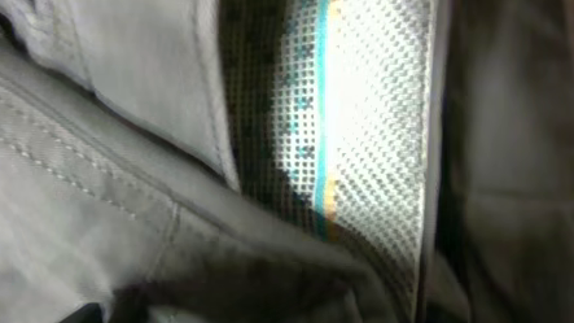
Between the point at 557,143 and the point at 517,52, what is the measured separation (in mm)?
26

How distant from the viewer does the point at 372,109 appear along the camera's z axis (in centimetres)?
8.0

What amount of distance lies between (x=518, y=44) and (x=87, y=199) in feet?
0.372

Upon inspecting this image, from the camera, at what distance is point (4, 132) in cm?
8.6

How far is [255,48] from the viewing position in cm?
8.5

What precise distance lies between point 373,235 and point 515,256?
3.8 cm

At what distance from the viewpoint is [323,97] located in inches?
3.21

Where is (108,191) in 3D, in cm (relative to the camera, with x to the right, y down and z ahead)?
(-3.7, 0.6, 8.4)

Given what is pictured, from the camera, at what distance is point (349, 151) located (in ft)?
0.266

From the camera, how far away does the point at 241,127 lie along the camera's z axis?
0.087 metres

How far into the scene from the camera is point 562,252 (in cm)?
9.7

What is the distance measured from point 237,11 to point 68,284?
72 millimetres

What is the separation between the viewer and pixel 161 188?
0.273 ft

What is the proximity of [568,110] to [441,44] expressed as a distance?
0.184ft

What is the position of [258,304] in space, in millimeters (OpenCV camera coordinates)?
(-6, 28, 82)

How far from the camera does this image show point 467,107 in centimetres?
11.1

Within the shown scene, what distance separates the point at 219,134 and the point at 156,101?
0.015 m

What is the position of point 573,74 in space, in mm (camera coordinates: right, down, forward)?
(74, -22, 115)
